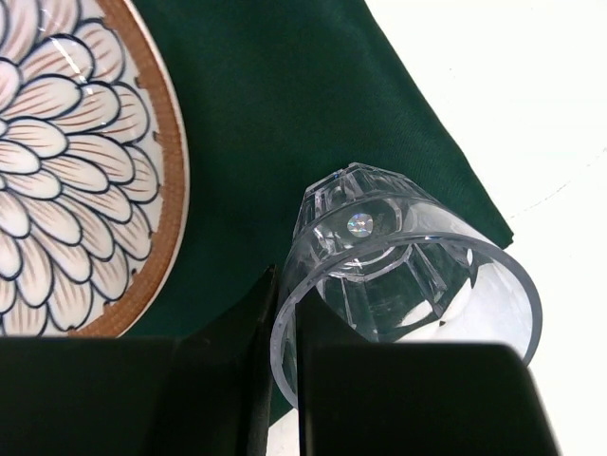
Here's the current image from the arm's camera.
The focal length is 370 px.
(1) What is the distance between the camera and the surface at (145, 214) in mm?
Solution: 162 millimeters
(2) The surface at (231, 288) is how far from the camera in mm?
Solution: 207 millimeters
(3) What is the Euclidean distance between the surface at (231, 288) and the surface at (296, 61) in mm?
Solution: 121 millimeters
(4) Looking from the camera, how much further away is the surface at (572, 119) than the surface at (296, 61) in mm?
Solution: 37 millimeters
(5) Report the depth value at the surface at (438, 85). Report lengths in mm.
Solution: 185 millimeters
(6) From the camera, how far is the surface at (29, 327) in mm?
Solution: 175 millimeters
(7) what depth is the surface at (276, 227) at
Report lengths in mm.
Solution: 197 millimeters
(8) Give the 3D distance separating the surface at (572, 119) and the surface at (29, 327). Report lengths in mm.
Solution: 302 millimeters
